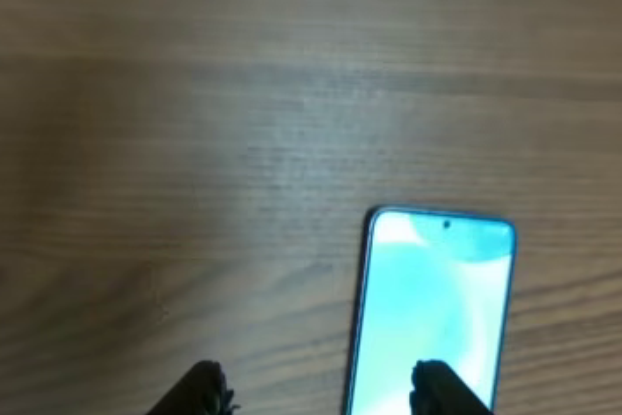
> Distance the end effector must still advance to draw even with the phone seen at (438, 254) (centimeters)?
16.2
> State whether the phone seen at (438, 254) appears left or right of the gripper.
right
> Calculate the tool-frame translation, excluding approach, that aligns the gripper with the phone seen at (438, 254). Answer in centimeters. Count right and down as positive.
(6.4, 7.6)
